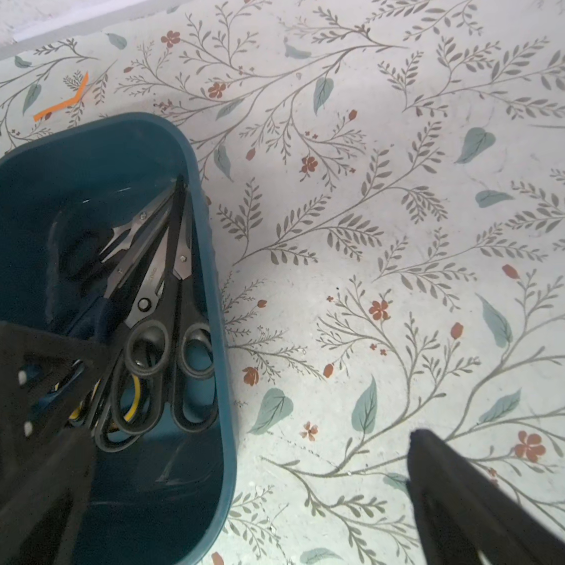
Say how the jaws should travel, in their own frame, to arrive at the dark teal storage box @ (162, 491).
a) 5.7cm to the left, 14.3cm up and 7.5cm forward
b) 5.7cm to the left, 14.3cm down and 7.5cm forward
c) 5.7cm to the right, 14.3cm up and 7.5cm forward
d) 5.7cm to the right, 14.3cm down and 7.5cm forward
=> b
